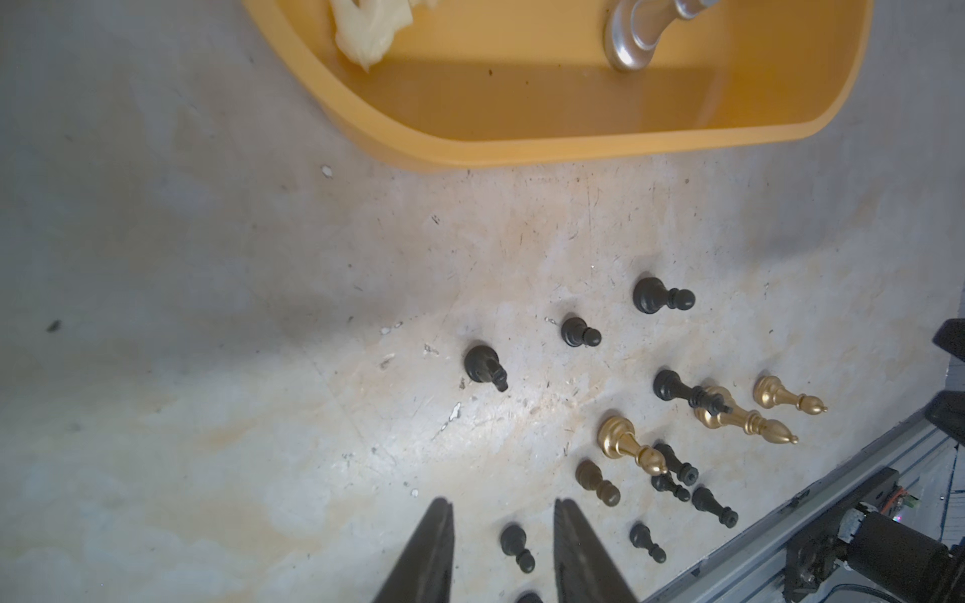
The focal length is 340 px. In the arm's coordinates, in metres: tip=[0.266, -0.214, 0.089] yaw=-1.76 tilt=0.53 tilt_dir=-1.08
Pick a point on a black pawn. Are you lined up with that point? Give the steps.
Black pawn: at (516, 546)
Where the gripper would land: (426, 404)
Gap right in the picture: about 0.047 m
Gap up in the picture: about -0.085 m
Picture right, in the arm's axes = (cos(yaw), sin(yaw)) = (cos(-1.76), sin(-1.76)) = (-0.188, -0.982)
Picture up, in the arm's axes = (-sin(yaw), cos(yaw)) = (0.982, -0.188)
Move = gap right * picture right + gap up * picture up = 0.047 * (-0.188, -0.982) + (-0.085) * (0.982, -0.188) = (-0.092, -0.030) m
New position = tip + move = (0.266, -0.214) + (-0.092, -0.030) = (0.174, -0.244) m
Distance to move = sqrt((-0.092)^2 + (-0.030)^2) = 0.097 m
Lined up (within 0.02 m)? 0.097 >= 0.02, so no
